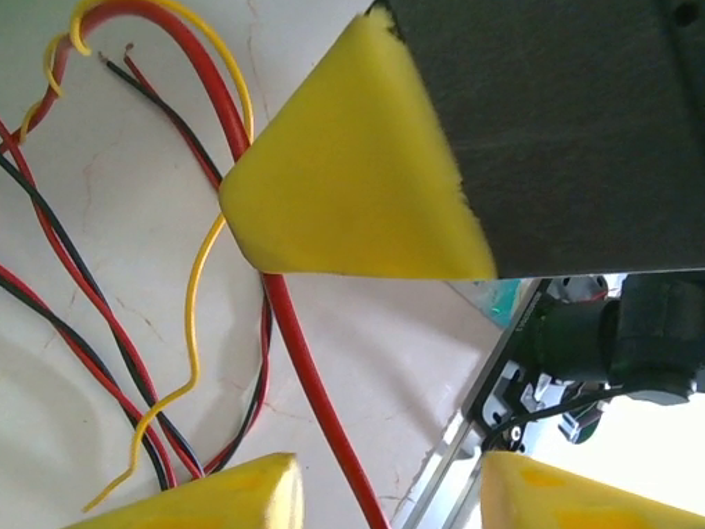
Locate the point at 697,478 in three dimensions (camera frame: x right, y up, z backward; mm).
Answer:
(372, -231, -558)

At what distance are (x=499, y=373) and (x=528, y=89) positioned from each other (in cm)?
35.7

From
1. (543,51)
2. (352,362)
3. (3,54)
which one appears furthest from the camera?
(352,362)

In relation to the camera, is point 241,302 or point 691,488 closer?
point 241,302

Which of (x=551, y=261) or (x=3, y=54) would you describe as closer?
(x=551, y=261)

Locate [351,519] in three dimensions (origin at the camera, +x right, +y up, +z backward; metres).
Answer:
(-0.001, -0.151, -0.318)

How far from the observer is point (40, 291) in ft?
0.802

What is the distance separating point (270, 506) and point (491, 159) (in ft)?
0.179

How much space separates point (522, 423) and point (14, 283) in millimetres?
329

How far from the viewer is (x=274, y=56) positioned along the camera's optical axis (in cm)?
32.8

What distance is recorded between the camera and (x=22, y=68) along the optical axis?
25.2 centimetres

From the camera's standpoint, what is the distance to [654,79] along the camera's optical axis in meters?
0.062

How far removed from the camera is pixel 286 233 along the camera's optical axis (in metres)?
0.079

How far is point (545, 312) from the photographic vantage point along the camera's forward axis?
41.9 centimetres

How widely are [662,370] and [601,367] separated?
0.173ft

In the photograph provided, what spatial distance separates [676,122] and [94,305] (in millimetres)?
251

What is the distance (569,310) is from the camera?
0.400m

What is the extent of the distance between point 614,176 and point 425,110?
24mm

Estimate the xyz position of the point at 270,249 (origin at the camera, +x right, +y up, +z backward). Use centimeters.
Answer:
(-1.2, 0.2, -8.2)

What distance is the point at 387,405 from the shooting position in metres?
0.344

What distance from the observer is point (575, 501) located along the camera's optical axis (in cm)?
7.0

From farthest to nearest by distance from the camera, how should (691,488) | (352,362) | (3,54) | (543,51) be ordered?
1. (691,488)
2. (352,362)
3. (3,54)
4. (543,51)

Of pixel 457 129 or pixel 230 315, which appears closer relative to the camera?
pixel 457 129
